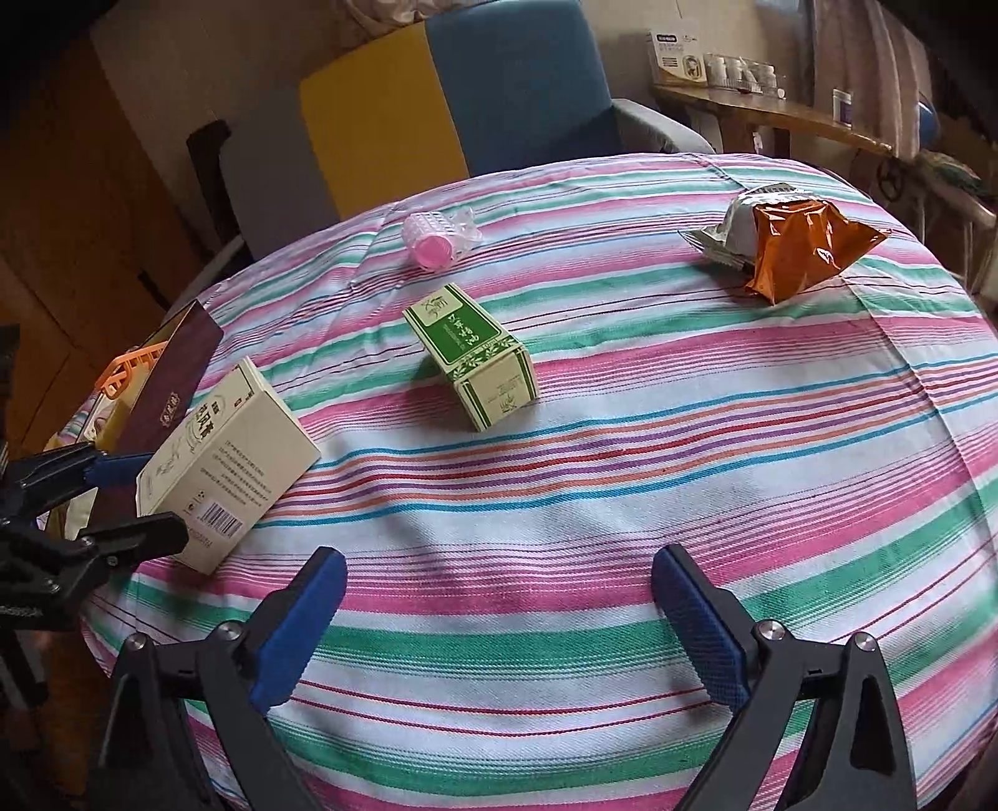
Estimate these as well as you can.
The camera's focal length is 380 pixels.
Sweeping your eyes across from the left edge, would the orange foil snack bag at pixel (791, 237) be seen before or after the midpoint?
[1] before [2] after
-> [2]
Where should a highlight box go to cover the orange foil snack bag at pixel (791, 237), right or left?
[1] left [2] right
-> [2]
